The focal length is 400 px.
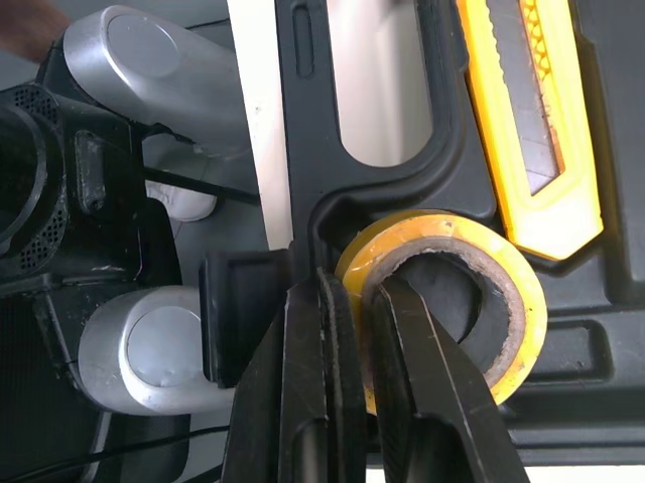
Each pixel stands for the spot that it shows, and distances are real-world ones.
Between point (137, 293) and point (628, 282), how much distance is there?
25.5 cm

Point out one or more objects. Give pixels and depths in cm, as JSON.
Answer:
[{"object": "yellow tape roll", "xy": [509, 303], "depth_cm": 9.5}]

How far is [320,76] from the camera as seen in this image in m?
0.120

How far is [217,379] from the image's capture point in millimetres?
100

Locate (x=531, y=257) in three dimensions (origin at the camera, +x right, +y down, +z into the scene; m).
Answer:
(0.057, 0.004, 0.108)

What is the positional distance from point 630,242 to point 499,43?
64 mm

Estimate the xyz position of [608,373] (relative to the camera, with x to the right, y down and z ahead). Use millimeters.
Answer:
(75, 35, 102)

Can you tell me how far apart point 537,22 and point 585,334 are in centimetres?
8.8

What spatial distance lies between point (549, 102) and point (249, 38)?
11.5 cm

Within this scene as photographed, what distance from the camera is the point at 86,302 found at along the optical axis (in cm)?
26.9

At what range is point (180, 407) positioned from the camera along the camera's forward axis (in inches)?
9.86

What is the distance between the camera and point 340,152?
0.113 metres

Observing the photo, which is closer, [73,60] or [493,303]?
[493,303]

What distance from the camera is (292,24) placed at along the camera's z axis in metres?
0.126

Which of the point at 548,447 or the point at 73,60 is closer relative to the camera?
the point at 548,447

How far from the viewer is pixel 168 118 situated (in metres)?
0.371

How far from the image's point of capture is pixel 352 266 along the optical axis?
8.9cm

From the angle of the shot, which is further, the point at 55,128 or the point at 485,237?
the point at 55,128
